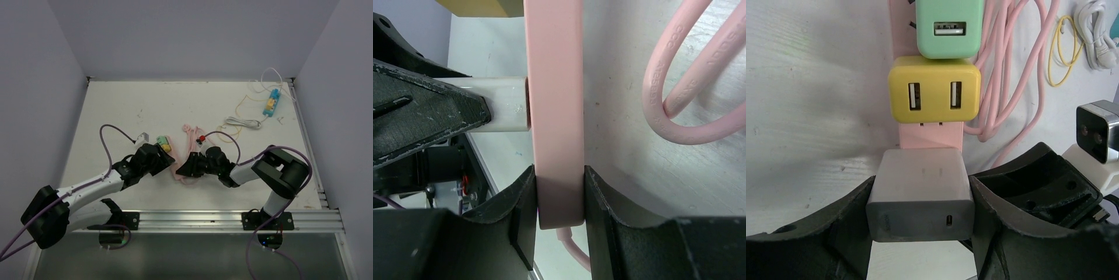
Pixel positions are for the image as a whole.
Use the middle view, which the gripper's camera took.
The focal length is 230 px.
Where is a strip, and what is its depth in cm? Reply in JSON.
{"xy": [553, 99], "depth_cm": 11.2}
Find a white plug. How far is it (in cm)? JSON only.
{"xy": [504, 105], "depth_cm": 11.7}
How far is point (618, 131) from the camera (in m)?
0.152
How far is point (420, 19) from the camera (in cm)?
49.1
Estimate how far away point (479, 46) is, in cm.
35.9
